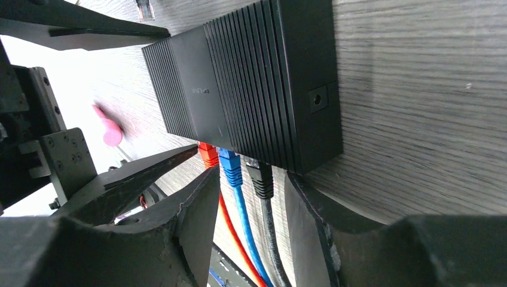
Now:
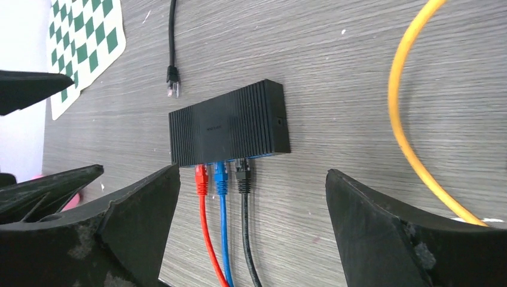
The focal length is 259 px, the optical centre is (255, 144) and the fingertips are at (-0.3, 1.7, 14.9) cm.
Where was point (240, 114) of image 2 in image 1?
[233, 75]
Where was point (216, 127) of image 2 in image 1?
[202, 91]
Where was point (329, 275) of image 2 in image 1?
out of view
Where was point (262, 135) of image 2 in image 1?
[275, 128]
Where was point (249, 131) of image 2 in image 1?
[253, 112]
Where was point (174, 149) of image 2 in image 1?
[162, 106]
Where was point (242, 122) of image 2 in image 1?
[239, 92]
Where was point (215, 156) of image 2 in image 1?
[212, 137]
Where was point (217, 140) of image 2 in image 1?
[208, 113]
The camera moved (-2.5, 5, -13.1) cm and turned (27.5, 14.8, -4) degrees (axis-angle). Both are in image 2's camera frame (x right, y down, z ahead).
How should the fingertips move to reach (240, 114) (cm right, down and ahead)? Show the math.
Same point in image 1: (233, 75)
Lens distortion: small
Corrected for the turn = (233, 75) rotated by (-27.5, -14.8, 4) degrees = (163, 198)
Shift in y = 198 - 114 = 84 px
Pixels from centre = 198 - 144 = 54 px
Depth = (focal length * move down - pixels from centre * move ahead) / shift = (259 * 5 - 54 * (-13.1)) / 84 = (1295 - (-707.4)) / 84 = 2002.4 / 84 = 23.8 cm
Right of the camera = (x - centre x) * depth / focal length = (240 - 255) * 23.8 / 259 = -1.4 cm
Down from the camera = (y - centre y) * depth / focal length = (114 - 144) * 23.8 / 259 = -2.8 cm
From the fingertips = (right, down, depth) - fingertips = (-1.4, -2.8, 23.8) - (-0.3, 1.7, 14.9) = (-1.1, -4.5, 8.9) cm
Would closing now pinch that exact spot? no
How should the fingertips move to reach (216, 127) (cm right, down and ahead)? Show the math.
Same point in image 1: (202, 91)
Lens distortion: small
Corrected for the turn = (202, 91) rotated by (-27.5, -14.8, 4) degrees = (124, 213)
Shift in x = 124 - 216 = -92 px
Pixels from centre = 124 - 255 = -131 px
Depth = (focal length * move right - pixels from centre * move ahead) / shift = (259 * (-2.5) - (-131) * (-13.1)) / (-92) = (-647.5 - 1716.1) / (-92) = -2363.6 / (-92) = 25.7 cm
Right of the camera = (x - centre x) * depth / focal length = (216 - 255) * 25.7 / 259 = -3.9 cm
Down from the camera = (y - centre y) * depth / focal length = (127 - 144) * 25.7 / 259 = -1.7 cm
From the fingertips = (right, down, depth) - fingertips = (-3.9, -1.7, 25.7) - (-0.3, 1.7, 14.9) = (-3.6, -3.4, 10.8) cm
Would closing now pinch that exact spot? no
